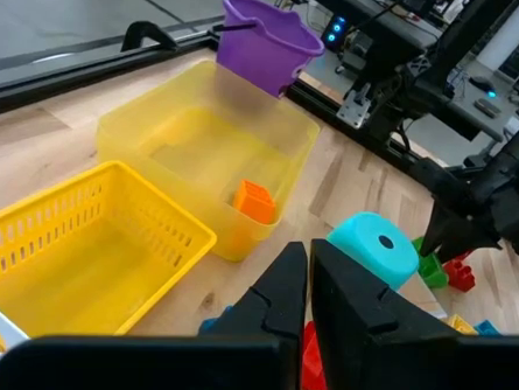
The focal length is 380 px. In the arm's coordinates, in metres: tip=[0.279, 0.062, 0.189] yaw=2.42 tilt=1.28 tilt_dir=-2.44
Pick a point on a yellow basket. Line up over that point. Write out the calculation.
Yellow basket: at (49, 244)
Spot straight below the gripper: below the image
Gap right in the image ≈ -0.111 m
Gap up in the image ≈ 0.130 m
Image right, in the arm's axes = (cos(yaw), sin(yaw)) = (cos(2.42), sin(2.42)) = (-0.751, 0.661)
Image up, in the arm's axes = (-sin(yaw), cos(yaw)) = (-0.661, -0.751)
Move = gap right × image right + gap up × image up = -0.111 × (-0.751, 0.661) + 0.130 × (-0.661, -0.751) = (-0.003, -0.171) m
Target = tip + move = (0.279, 0.062) + (-0.003, -0.171) = (0.276, -0.109) m
Distance to move = √((-0.003)² + (-0.171)²) = 0.171 m
Lined up before the move (within 0.02 m)? 0.171 ≥ 0.02, so no
